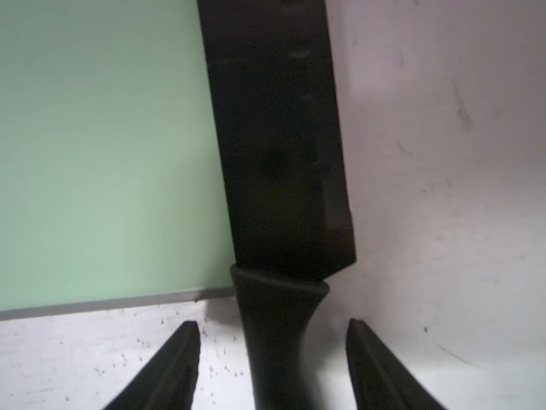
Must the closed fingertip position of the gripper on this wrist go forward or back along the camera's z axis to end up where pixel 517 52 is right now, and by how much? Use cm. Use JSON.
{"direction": "back", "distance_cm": 1.8}

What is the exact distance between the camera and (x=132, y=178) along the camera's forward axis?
0.094m

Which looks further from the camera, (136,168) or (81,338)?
(81,338)

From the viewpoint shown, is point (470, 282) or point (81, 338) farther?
point (81, 338)

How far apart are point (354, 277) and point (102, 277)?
11.1 centimetres

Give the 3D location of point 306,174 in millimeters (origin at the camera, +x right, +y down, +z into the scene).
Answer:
(13, -11, 85)

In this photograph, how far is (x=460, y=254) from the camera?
0.091 metres

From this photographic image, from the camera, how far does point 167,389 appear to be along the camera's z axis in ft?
0.227

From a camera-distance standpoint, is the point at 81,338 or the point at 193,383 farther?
the point at 81,338

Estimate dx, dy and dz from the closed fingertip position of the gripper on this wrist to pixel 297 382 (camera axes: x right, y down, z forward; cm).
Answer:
(1.1, 1.9, 0.1)

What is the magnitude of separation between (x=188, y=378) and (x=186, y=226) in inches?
2.09

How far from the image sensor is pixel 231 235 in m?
0.096

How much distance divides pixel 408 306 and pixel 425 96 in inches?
3.04

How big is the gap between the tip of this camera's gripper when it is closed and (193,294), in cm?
3.9

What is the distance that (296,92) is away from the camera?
81 millimetres

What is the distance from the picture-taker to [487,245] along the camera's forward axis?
0.090 m

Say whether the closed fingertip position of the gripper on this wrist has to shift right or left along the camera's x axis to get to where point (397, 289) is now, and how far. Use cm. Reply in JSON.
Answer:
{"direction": "right", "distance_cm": 5.2}

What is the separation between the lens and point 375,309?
0.322 feet

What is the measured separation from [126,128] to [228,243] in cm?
5.9

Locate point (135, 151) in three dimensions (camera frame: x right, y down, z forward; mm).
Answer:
(-55, -20, 92)

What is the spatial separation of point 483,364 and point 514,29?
120mm

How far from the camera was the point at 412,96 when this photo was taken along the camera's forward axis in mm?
82

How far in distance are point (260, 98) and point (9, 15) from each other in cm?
10.4

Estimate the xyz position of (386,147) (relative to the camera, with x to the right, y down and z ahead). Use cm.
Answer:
(4.2, -2.0, 8.6)

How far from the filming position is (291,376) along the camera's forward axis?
9.5 centimetres
